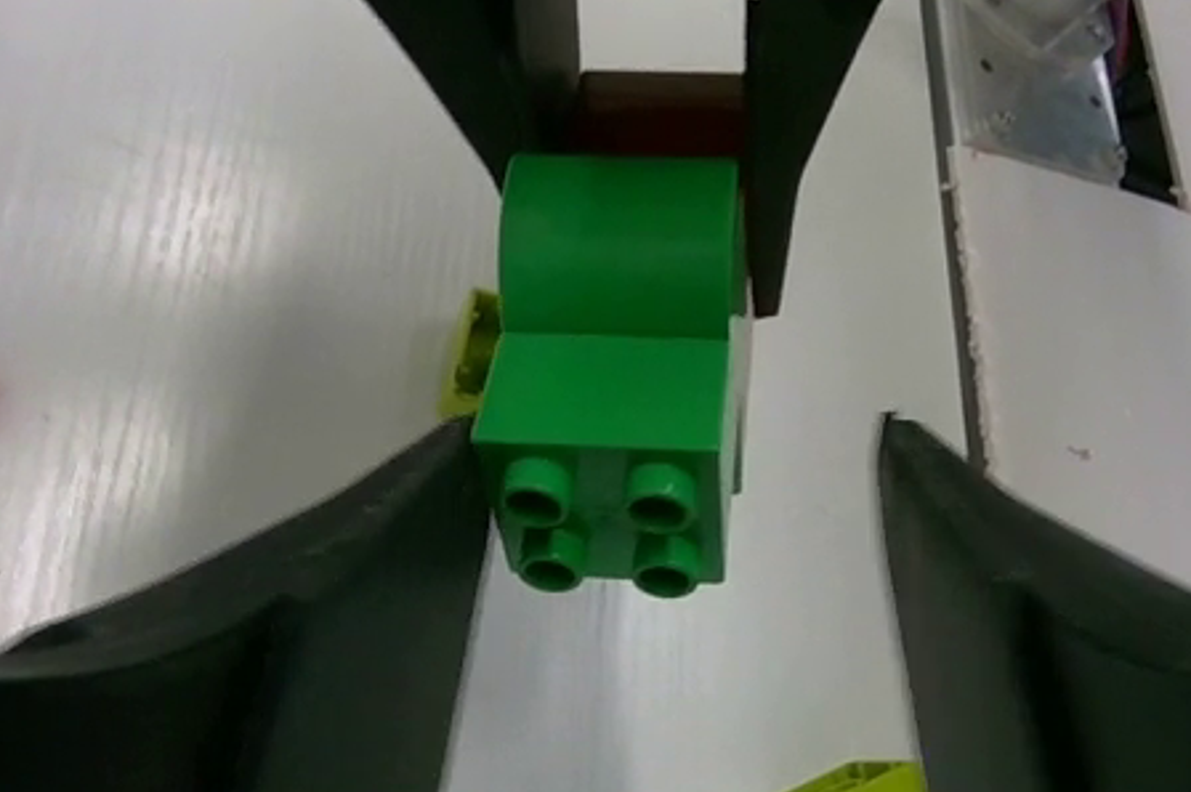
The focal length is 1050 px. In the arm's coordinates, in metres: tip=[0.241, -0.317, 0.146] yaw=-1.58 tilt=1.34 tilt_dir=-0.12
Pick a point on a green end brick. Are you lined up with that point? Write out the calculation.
Green end brick: at (612, 437)
Where the gripper would land if lowered straight down: (680, 446)
Offset right in the image ~ -0.014 m
Offset up in the image ~ -0.004 m
Image right, in the arm's axes = (cos(yaw), sin(yaw)) = (cos(-1.58), sin(-1.58)) = (-0.009, -1.000)
Image up, in the arm's axes = (-sin(yaw), cos(yaw)) = (1.000, -0.009)
Move = offset right * image right + offset up * image up = -0.014 * (-0.009, -1.000) + (-0.004) * (1.000, -0.009) = (-0.004, 0.014) m
New position = tip + move = (0.241, -0.317) + (-0.004, 0.014) = (0.237, -0.303) m
Length of the move = sqrt((-0.004)**2 + 0.014**2) = 0.015 m
Lined up (within 0.02 m)? 0.015 < 0.02, so yes
